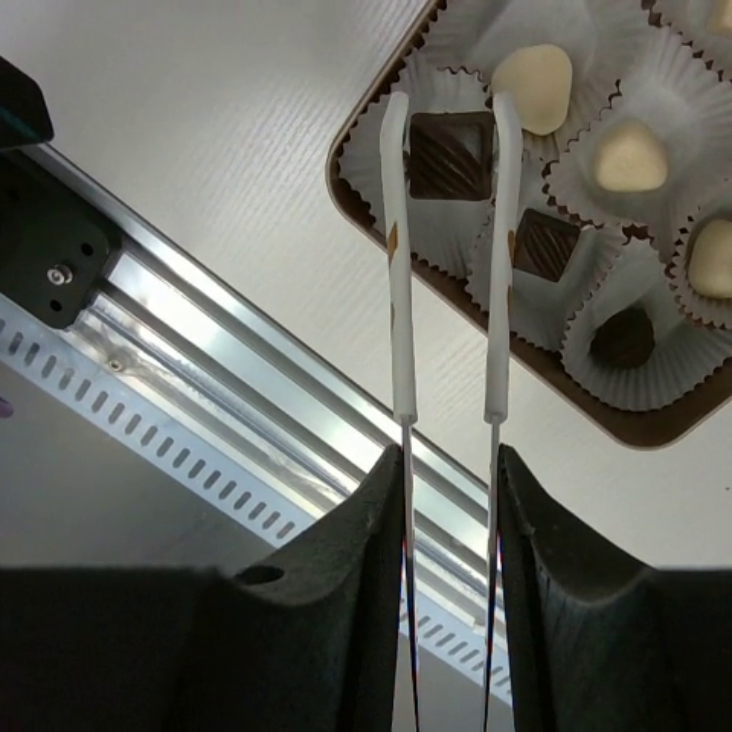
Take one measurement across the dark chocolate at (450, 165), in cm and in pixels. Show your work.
Actual size ≈ 2.5 cm
Endpoints: (450, 115), (450, 200)
Size in the image = 200 - 115 = 85 px
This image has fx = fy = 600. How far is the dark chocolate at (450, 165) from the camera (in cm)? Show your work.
Depth = focal length × actual size / size in the image = 600 × 2.5 / 85 = 17.6 cm
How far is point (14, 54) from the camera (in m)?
0.267
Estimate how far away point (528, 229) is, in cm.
26.0
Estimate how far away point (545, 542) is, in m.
0.086
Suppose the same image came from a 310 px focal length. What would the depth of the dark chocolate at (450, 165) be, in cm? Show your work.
Depth = focal length × actual size / size in the image = 310 × 2.5 / 85 = 9.1 cm
